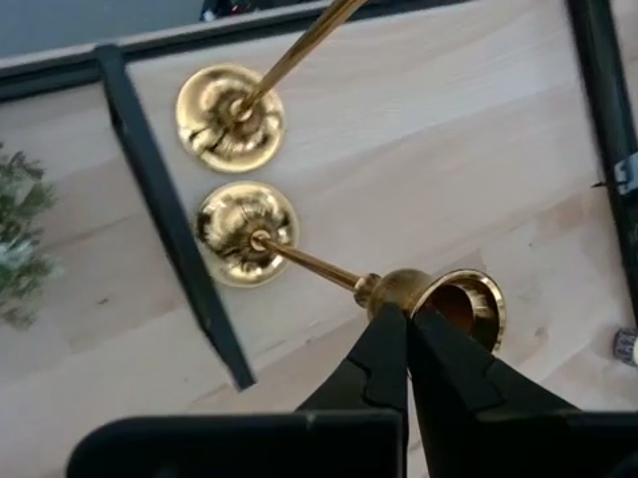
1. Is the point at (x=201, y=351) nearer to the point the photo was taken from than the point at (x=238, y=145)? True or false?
False
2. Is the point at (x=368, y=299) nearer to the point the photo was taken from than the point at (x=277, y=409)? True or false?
True
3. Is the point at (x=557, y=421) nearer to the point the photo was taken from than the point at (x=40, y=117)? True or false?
True
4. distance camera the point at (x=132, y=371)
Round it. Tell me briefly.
Along the camera's viewing axis, the point at (x=132, y=371) is 41 centimeters out.
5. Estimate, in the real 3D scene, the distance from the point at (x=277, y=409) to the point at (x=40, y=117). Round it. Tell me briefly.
The 3D distance between the point at (x=277, y=409) and the point at (x=40, y=117) comes to 34 centimeters.
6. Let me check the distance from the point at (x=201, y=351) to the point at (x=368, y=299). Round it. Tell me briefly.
The point at (x=368, y=299) lies at a distance from the point at (x=201, y=351) of about 35 centimeters.
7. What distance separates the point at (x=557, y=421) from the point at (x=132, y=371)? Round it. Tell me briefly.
The real-world distance between the point at (x=557, y=421) and the point at (x=132, y=371) is approximately 43 centimeters.
